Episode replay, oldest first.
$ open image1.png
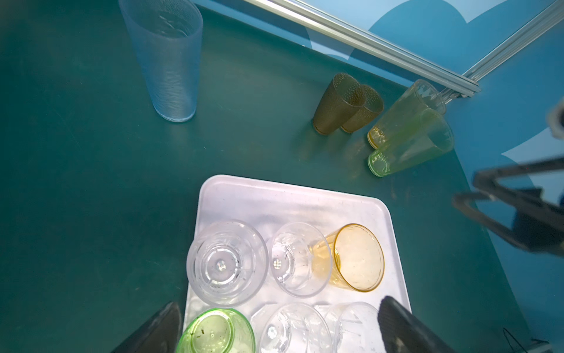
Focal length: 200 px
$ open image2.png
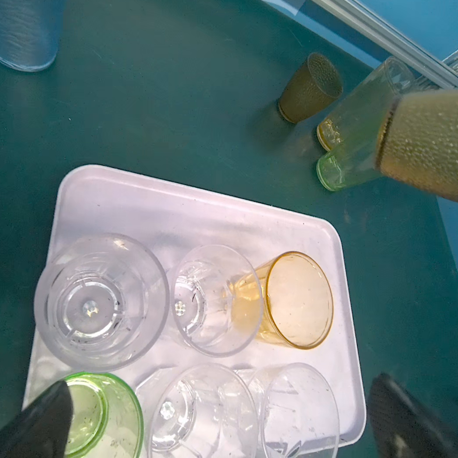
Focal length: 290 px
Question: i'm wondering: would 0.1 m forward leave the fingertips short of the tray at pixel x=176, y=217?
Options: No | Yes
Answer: Yes

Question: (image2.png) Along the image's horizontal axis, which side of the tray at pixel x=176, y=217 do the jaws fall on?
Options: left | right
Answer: right

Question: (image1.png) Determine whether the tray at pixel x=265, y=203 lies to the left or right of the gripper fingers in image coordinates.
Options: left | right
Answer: left

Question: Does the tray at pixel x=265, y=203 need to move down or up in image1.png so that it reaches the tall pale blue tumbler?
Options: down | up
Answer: up

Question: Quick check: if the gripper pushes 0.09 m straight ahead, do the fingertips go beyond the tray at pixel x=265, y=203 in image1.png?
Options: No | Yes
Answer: No

